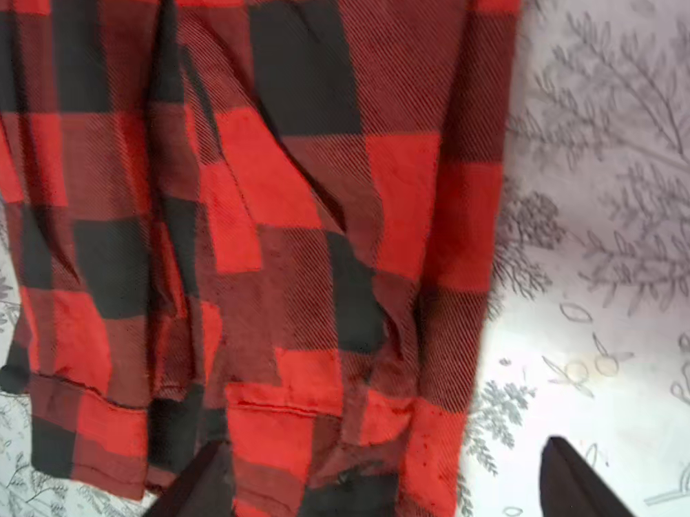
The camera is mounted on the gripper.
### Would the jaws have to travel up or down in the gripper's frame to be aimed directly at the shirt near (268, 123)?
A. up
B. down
A.

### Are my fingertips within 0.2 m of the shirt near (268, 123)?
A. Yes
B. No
A.

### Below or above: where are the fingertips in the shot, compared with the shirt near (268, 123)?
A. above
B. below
B.

